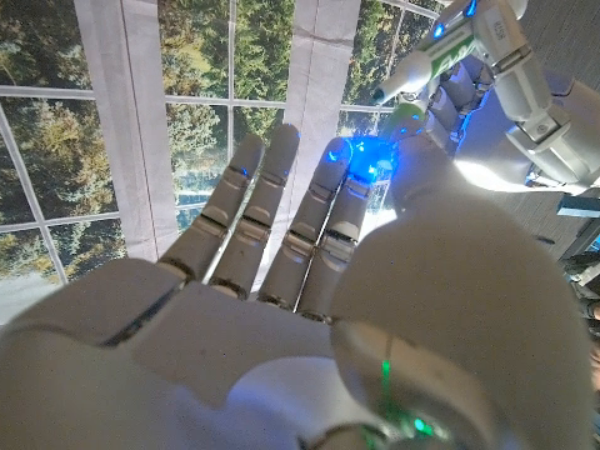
Prompt: Under 0.24m from the camera, point x=178, y=193?
a) No
b) Yes
Response: a) No

Prompt: Let me know how far beyond point x=450, y=55 point x=306, y=51 sits along the viewing direction.
a) 0.575m
b) 0.819m
c) 0.403m
Response: c) 0.403m

Prompt: How far away does point x=524, y=100 sit from the point where this was shot?
a) 0.670m
b) 0.329m
c) 0.079m
d) 0.162m
Response: d) 0.162m

Prompt: From the camera's point of view, is point x=73, y=268 or point x=461, y=16 farther away?
a) point x=461, y=16
b) point x=73, y=268
Response: b) point x=73, y=268

